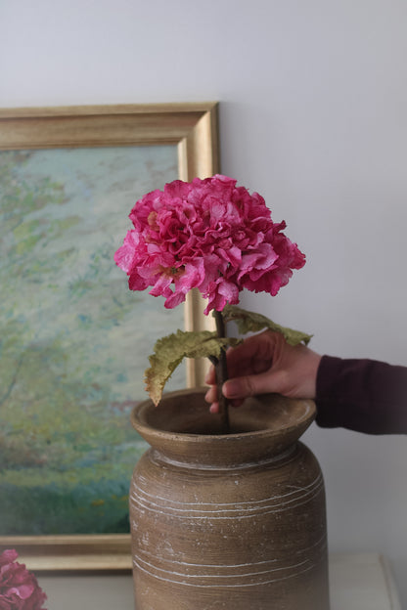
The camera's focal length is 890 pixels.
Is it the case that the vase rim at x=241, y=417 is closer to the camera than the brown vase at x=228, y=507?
No.
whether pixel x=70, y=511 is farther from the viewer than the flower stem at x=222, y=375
Yes.
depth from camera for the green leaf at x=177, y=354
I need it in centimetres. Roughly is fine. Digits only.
96
